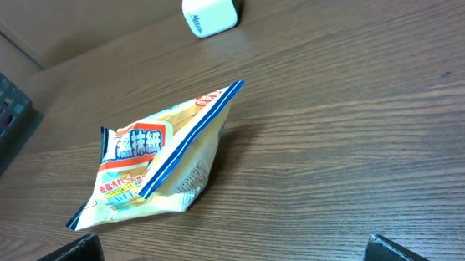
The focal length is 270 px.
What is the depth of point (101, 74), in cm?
62.6
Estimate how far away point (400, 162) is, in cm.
20.7
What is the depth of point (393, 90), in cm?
24.7
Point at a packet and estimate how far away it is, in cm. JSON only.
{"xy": [159, 151], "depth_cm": 24.5}
